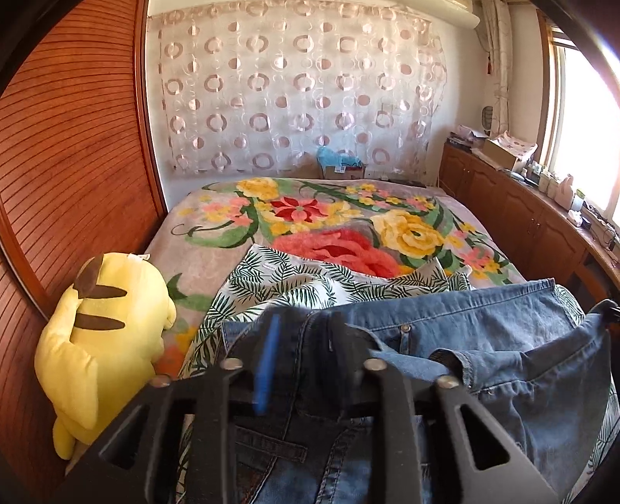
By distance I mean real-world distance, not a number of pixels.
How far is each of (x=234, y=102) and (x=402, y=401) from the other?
1.83 metres

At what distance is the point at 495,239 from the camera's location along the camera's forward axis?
1.30 m

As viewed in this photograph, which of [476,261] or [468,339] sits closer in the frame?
[468,339]

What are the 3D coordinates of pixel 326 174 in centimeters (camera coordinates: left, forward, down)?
(-12.0, 164.9, -55.4)

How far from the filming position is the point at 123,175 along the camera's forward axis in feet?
1.95

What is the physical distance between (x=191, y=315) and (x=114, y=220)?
17.04 inches

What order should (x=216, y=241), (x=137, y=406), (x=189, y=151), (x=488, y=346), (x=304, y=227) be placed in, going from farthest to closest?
(x=189, y=151)
(x=304, y=227)
(x=216, y=241)
(x=488, y=346)
(x=137, y=406)

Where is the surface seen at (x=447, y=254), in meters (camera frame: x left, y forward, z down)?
(-0.504, 0.783, 0.005)

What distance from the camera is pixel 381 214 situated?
0.95m

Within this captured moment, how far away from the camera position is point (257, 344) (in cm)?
8.4

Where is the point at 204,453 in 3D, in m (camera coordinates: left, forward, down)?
(0.025, 0.038, 0.047)

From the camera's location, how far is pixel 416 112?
1524mm

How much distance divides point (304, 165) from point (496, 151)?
1482 mm

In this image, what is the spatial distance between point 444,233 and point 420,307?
31.92 inches

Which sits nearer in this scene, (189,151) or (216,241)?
(216,241)

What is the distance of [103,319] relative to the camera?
0.888 ft

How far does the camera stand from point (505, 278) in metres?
0.69

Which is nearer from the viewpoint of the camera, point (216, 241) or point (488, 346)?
point (488, 346)

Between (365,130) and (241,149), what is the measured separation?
0.95 meters

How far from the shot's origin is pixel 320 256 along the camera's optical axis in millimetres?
742

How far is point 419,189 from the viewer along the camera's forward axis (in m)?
1.24

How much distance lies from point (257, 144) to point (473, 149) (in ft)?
5.44

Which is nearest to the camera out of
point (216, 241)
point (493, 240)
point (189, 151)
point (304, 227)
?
point (216, 241)
